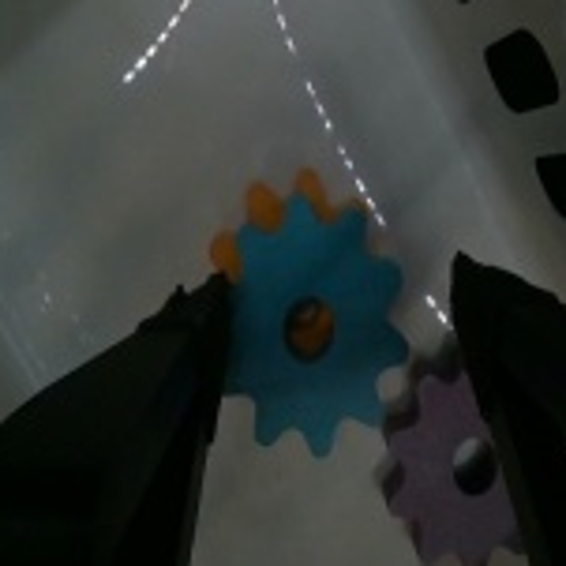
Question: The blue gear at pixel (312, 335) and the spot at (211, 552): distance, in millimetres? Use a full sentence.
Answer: The straight-line distance between the blue gear at pixel (312, 335) and the spot at (211, 552) is 67 mm.

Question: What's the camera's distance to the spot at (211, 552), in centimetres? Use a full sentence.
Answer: The camera is separated from the spot at (211, 552) by 19.3 cm.

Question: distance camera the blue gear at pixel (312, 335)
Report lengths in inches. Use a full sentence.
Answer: The depth of the blue gear at pixel (312, 335) is 6.6 in.

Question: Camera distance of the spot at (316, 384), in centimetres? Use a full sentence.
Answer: The camera sees the spot at (316, 384) at a depth of 16.8 cm.

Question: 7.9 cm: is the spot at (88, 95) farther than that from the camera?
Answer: yes

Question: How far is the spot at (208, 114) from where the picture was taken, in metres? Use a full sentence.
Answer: The range from the camera to the spot at (208, 114) is 0.175 m.

